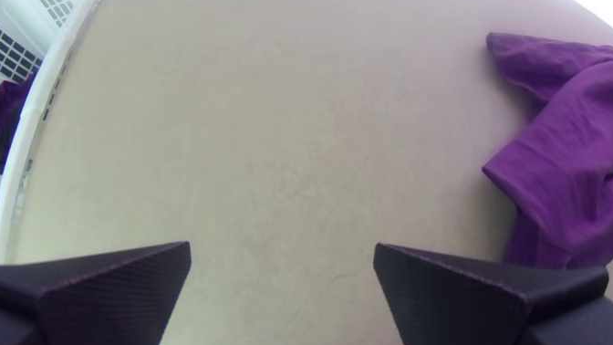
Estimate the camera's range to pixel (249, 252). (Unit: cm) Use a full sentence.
Relative to the camera, pixel (249, 252) sits at a depth of 23.0 cm.
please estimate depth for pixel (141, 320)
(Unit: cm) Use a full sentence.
The z-distance from the camera to pixel (141, 320) is 7.0 cm.
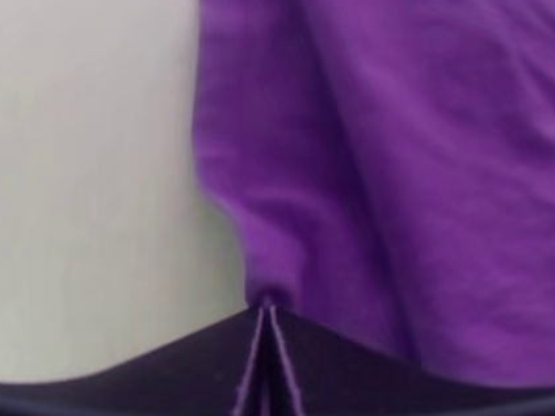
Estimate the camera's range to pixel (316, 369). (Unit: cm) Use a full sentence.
Relative to the camera, pixel (316, 369) sits at a depth of 6.2 cm.
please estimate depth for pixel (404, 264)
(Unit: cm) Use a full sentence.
The z-distance from the camera to pixel (404, 264) is 12.9 cm.
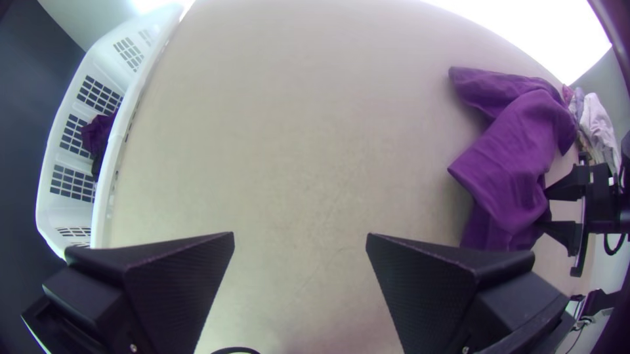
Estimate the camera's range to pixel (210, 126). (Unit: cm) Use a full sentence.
Relative to the camera, pixel (210, 126) sits at a depth of 26.0 cm.
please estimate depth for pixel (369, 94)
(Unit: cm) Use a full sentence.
The z-distance from the camera to pixel (369, 94) is 26.1 cm.
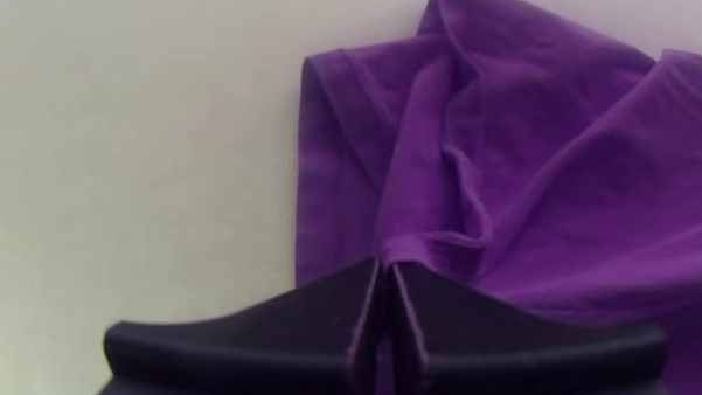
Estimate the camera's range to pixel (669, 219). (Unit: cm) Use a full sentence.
Relative to the camera, pixel (669, 219) sits at a depth of 13.4 cm.
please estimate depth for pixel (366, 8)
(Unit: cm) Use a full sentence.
The z-distance from the camera to pixel (366, 8) is 19.6 cm.
